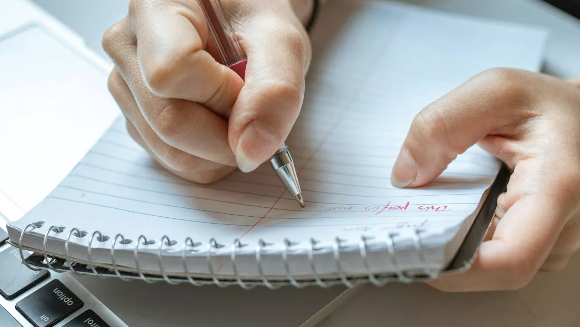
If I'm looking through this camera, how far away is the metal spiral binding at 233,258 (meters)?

0.243 meters

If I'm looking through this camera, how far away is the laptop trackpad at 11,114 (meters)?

0.350 meters

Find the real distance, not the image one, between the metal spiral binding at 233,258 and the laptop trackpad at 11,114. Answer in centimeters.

16.3 centimeters

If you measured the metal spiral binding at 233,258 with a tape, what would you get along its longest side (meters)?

0.132 meters

